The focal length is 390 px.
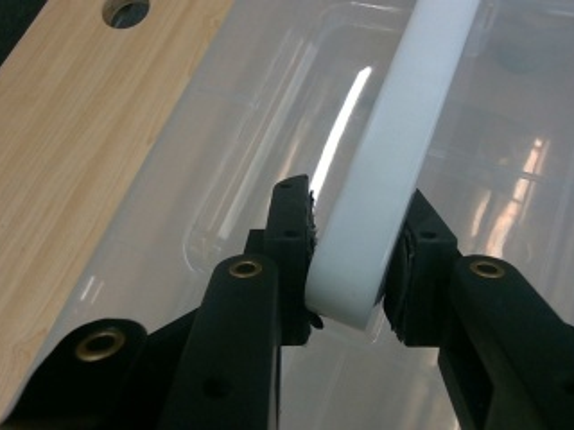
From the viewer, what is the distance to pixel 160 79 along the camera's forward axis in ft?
1.22

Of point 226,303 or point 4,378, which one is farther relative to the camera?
point 4,378

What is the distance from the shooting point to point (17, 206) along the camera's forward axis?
0.35 metres

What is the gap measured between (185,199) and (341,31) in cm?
21.3

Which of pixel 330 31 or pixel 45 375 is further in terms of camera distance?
pixel 330 31

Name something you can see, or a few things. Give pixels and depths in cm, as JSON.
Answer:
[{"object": "handle", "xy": [409, 115], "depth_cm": 9.5}]

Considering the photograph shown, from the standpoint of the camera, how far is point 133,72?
0.38 metres

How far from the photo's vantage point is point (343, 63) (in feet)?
1.16

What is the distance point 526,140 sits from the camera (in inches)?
12.20

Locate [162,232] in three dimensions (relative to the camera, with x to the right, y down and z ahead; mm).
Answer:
(-103, 14, 330)

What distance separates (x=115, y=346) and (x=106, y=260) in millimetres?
294

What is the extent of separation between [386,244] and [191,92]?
1.059ft

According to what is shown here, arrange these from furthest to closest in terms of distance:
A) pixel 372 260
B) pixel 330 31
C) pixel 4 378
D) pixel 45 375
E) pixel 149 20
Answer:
1. pixel 149 20
2. pixel 330 31
3. pixel 4 378
4. pixel 372 260
5. pixel 45 375

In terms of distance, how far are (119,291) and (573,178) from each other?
14.83 inches

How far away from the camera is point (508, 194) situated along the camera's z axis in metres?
0.30

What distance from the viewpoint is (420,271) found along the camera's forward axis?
82 mm

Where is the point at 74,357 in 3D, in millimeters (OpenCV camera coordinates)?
(-32, 21, 60)

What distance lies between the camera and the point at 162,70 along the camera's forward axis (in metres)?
0.38
